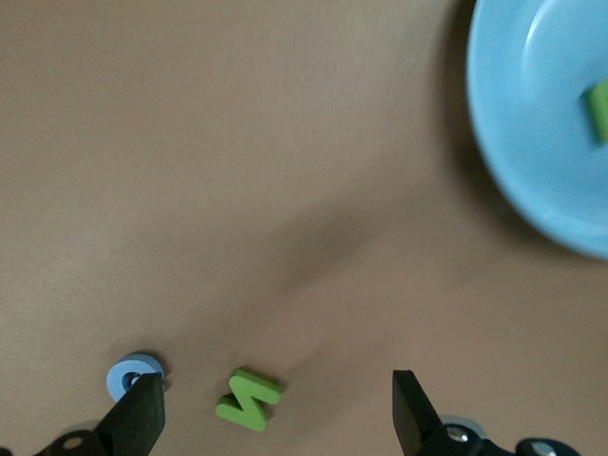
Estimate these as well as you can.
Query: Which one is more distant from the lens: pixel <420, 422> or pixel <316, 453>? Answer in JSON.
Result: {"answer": "pixel <316, 453>"}
